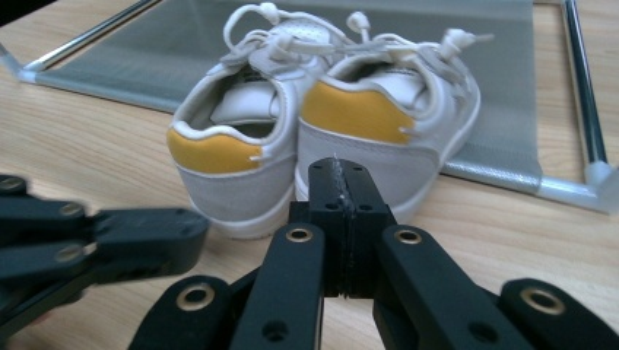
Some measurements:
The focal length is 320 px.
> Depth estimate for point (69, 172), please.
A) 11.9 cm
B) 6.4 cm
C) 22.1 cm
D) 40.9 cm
C) 22.1 cm
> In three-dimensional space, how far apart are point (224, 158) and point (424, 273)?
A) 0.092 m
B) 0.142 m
A) 0.092 m
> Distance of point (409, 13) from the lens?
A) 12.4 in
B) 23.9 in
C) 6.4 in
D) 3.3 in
A) 12.4 in
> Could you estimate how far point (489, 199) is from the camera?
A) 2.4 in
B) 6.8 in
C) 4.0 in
B) 6.8 in
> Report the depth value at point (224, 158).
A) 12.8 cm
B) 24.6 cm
A) 12.8 cm
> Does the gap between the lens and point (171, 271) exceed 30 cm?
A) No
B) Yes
A) No
